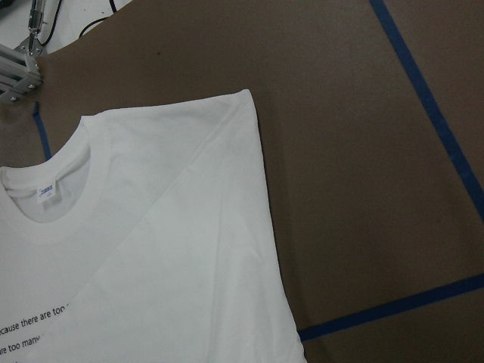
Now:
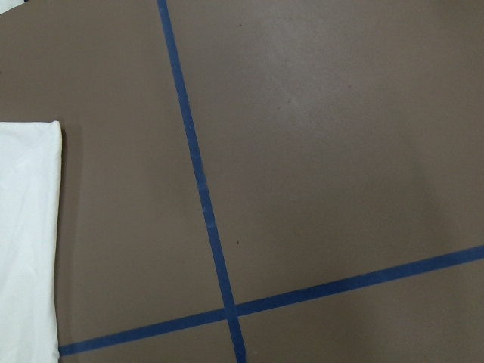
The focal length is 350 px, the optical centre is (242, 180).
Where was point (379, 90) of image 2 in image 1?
out of view
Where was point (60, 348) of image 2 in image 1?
[299, 332]
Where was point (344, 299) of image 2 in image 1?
out of view
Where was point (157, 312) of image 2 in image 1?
[418, 283]
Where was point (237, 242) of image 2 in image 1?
out of view
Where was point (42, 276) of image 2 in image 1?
[266, 257]
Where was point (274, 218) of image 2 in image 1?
out of view
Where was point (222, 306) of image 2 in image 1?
out of view
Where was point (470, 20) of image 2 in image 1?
out of view
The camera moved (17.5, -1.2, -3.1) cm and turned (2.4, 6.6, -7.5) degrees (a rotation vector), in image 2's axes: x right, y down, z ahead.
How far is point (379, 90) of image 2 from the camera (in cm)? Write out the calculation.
Match in image 1: out of view, so can't triangulate
Depth ≈ 31.0 cm
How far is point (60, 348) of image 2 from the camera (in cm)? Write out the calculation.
Match in image 1: (299, 332)
Lens distortion: small
Corrected for the turn = (299, 332) rotated by (-2.4, -6.6, 7.5) degrees = (238, 352)
Shift in x = 238 - 60 = 178 px
Pixels from centre = 238 - 242 = -4 px
Depth = (focal length × move right - pixels from centre × move ahead) / shift = (350 × 17.5 - (-4) × (-3.1)) / 178 = (6125 - 12.4) / 178 = 6112.6 / 178 = 34.3 cm
